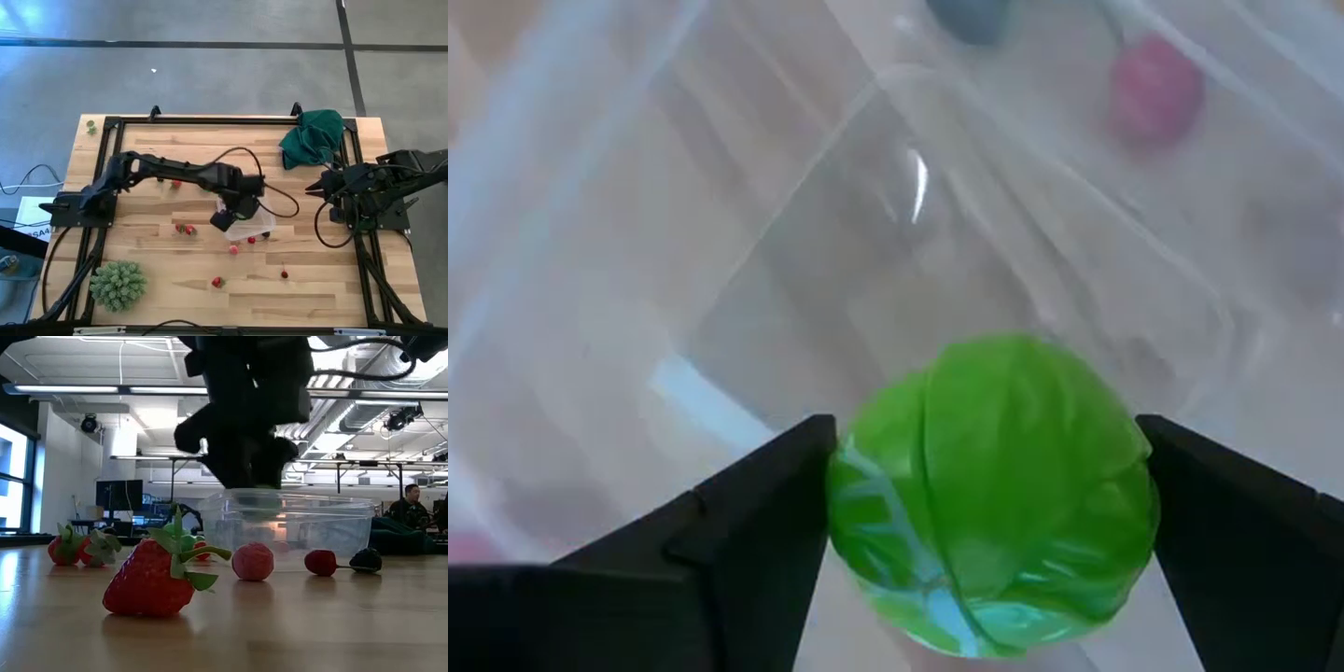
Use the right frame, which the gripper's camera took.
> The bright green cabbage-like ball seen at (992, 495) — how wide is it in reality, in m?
Probably around 0.048 meters.
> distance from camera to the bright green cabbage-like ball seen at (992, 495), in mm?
I'd say 81 millimeters.
